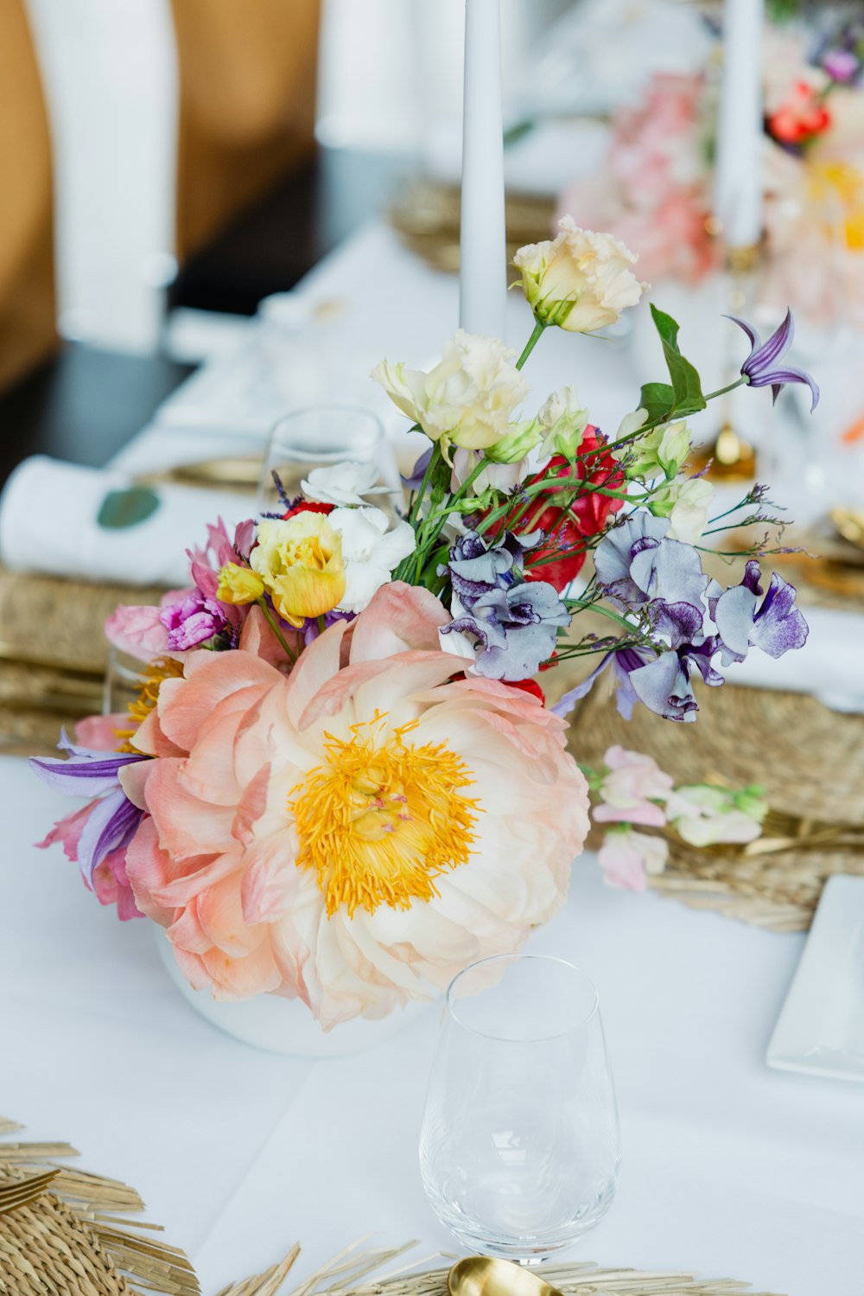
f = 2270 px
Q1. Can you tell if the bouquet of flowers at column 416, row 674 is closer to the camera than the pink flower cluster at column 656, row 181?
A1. Yes

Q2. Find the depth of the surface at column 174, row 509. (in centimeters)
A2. 122.0 centimetres

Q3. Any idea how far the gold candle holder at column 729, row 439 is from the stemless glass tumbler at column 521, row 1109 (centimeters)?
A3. 63.1 centimetres

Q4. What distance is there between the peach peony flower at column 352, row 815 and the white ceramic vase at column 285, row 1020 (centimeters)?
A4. 13.7 centimetres

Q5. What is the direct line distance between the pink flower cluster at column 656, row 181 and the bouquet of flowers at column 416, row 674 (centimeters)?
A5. 66.8 centimetres

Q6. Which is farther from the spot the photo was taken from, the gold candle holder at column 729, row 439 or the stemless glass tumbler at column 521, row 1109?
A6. The gold candle holder

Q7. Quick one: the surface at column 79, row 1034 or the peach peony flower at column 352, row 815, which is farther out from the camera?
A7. The surface at column 79, row 1034

